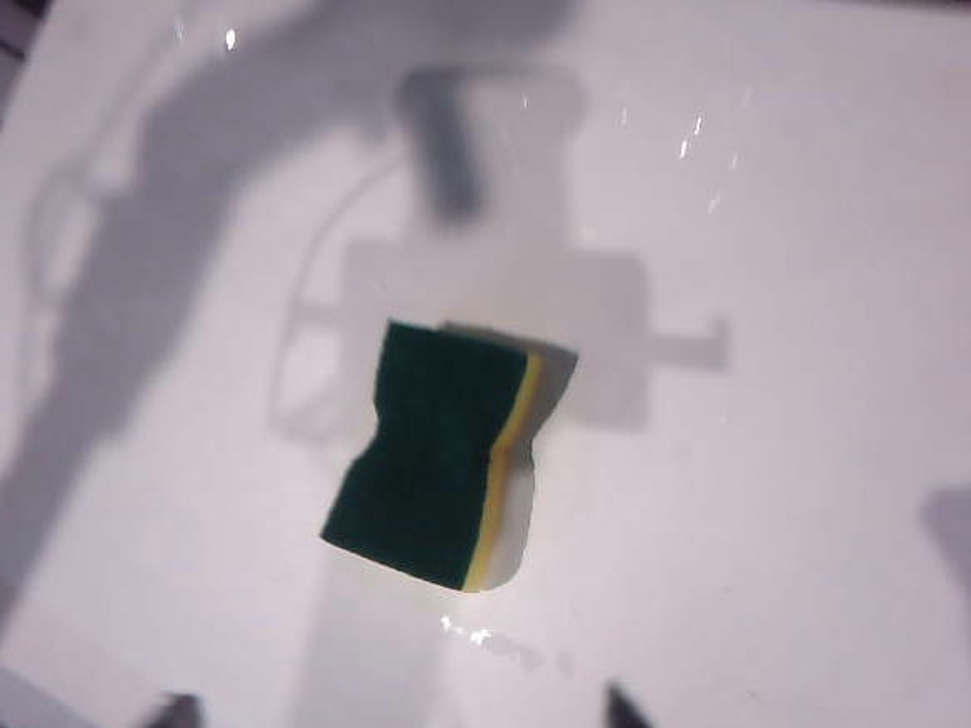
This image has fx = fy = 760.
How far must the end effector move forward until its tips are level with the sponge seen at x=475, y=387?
approx. 203 millimeters

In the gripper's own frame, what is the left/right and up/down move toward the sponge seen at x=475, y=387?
right 5 millimeters / down 76 millimeters

